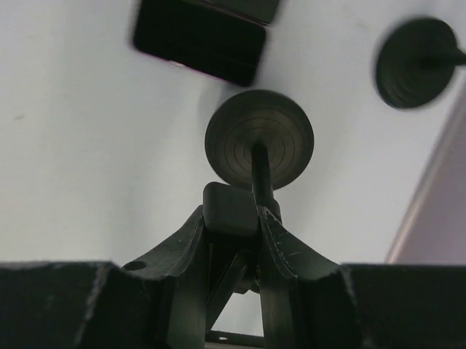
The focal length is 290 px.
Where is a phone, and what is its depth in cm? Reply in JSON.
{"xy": [201, 38], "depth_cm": 31.2}
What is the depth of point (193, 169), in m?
0.357
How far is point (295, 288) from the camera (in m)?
0.048
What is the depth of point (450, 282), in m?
0.033
